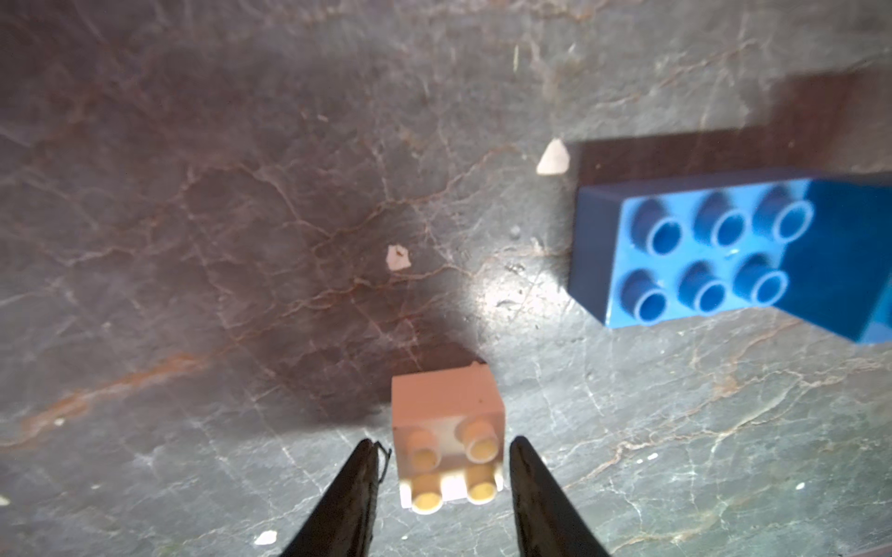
Question: Robot: what's my move to the white brick in my own frame, on all axes? Give it in millimetres.
Answer: right by 1, then up by 16, then back by 3

